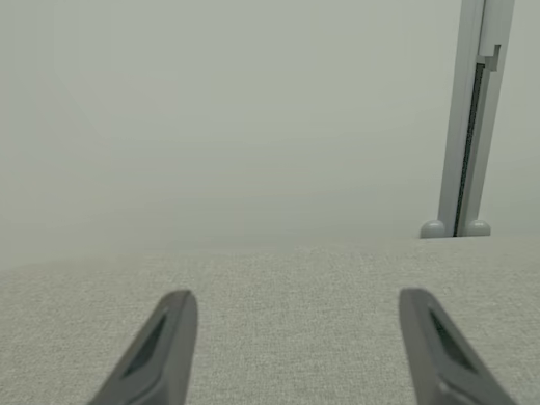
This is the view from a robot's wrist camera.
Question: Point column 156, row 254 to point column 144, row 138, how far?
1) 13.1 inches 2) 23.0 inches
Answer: 1

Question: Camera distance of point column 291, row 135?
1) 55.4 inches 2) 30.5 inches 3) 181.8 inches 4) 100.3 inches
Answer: 2

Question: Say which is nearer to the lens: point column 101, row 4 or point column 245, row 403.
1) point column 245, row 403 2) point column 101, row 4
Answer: 1

